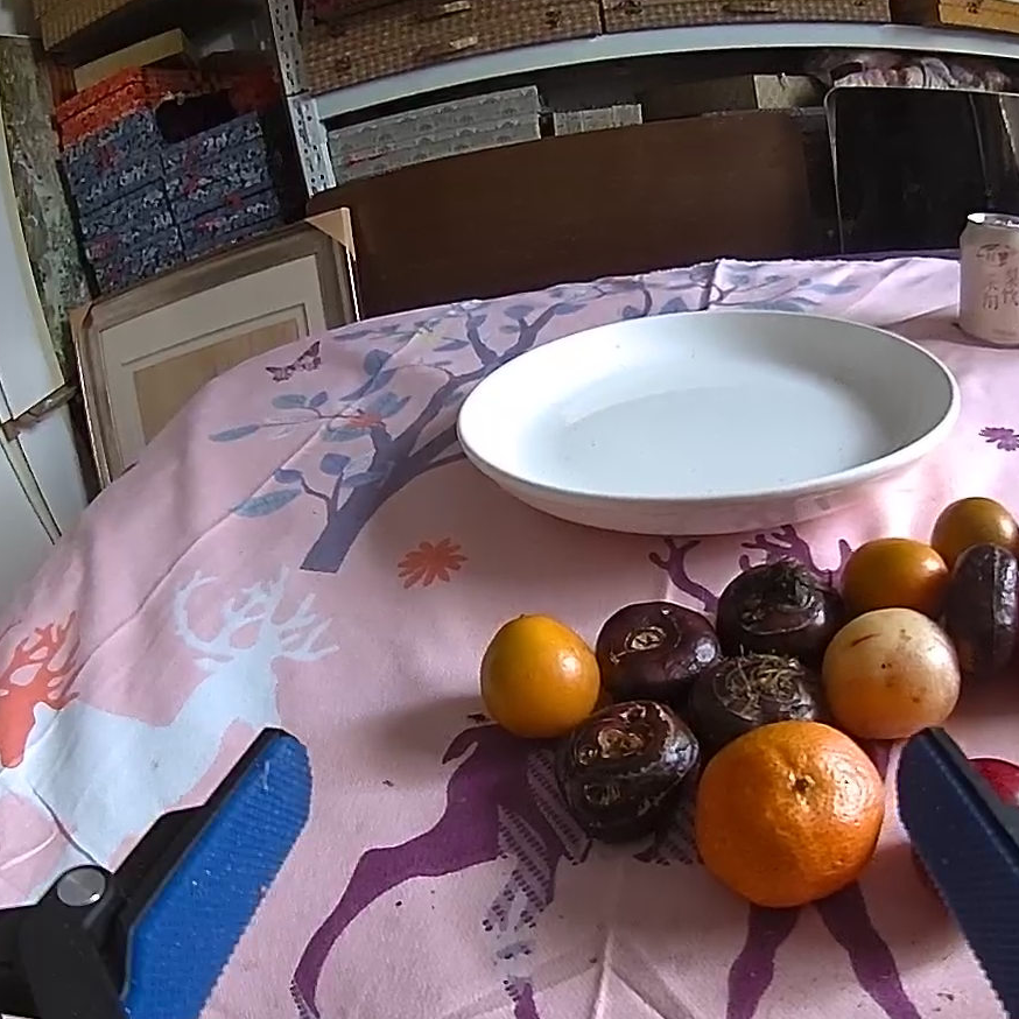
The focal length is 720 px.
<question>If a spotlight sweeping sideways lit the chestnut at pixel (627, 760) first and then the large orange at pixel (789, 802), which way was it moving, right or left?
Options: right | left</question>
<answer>right</answer>
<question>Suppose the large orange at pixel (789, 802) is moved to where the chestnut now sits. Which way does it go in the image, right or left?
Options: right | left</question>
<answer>left</answer>
